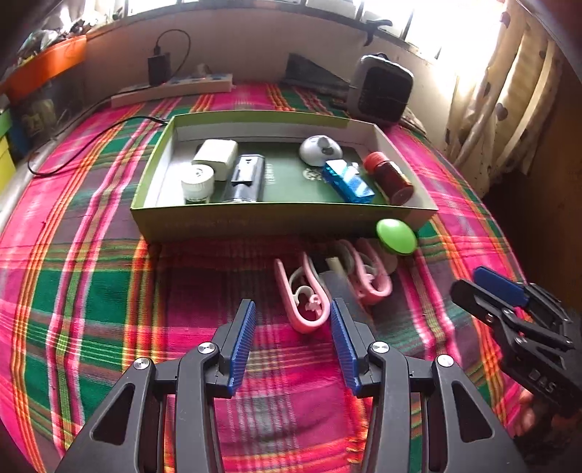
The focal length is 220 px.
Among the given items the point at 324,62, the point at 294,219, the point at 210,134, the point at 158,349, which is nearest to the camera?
the point at 158,349

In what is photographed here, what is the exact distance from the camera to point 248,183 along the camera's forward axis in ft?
0.503

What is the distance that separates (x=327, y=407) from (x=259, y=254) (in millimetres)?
106

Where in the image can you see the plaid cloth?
(91, 290)

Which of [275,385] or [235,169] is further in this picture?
[235,169]

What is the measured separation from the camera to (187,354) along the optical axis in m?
0.071

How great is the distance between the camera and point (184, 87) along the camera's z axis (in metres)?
0.304

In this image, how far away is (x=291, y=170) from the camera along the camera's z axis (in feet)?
0.678

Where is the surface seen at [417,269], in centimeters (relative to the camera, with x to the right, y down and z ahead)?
(10.8, 1.9, 17.1)

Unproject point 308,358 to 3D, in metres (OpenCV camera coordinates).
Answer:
(0.010, 0.063, 0.117)

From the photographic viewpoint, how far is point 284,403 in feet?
0.325

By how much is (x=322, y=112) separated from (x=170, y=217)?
332 mm

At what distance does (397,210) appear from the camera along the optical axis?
0.157 m

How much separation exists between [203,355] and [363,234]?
0.148 meters

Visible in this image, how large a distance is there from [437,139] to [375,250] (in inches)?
25.87

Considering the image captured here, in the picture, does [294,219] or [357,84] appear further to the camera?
[357,84]

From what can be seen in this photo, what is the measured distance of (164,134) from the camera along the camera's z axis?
16.3 centimetres

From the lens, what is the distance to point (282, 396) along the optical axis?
0.333 feet
